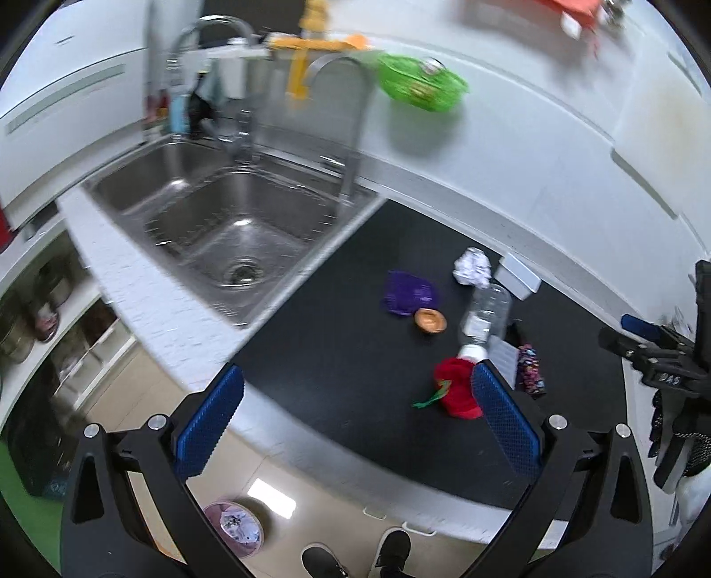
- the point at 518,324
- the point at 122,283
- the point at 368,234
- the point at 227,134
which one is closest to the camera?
the point at 122,283

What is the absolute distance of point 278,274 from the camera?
356mm

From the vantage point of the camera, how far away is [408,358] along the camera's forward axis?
0.307 meters

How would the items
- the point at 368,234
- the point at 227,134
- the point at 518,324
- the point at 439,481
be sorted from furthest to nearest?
the point at 227,134, the point at 368,234, the point at 518,324, the point at 439,481

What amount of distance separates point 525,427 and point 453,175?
539 millimetres

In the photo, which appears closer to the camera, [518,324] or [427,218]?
[518,324]

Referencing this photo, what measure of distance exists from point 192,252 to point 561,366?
0.743 m

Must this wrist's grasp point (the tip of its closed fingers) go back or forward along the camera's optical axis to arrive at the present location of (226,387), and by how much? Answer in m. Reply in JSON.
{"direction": "back", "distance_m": 0.038}

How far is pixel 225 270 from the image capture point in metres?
0.545

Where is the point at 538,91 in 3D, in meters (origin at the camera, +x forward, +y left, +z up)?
(0.306, -0.329, 0.350)

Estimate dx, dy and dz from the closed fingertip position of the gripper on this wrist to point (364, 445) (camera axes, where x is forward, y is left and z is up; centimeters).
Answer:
(10.2, -0.9, -11.7)

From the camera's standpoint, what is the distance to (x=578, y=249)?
0.440 m

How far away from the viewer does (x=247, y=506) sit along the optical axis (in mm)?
691

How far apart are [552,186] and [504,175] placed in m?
0.105

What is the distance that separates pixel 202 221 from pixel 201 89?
0.403 meters

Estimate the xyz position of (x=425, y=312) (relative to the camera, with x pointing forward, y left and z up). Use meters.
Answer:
(0.338, -0.089, -0.032)

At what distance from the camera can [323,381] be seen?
270 mm

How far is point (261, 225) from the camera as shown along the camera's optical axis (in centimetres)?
61.3

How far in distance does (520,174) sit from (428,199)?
207mm

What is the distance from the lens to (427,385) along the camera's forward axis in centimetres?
28.7

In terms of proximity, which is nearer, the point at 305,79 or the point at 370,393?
the point at 370,393

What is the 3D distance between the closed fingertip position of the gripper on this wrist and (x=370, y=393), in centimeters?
16.0

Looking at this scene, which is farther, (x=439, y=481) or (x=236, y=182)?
(x=236, y=182)

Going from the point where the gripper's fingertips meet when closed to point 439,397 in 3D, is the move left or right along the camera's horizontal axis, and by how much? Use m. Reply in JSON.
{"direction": "right", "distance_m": 0.081}

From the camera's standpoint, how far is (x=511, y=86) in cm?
32.9

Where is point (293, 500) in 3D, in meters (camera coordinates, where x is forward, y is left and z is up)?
(0.749, 0.222, -0.768)

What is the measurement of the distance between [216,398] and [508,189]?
571mm
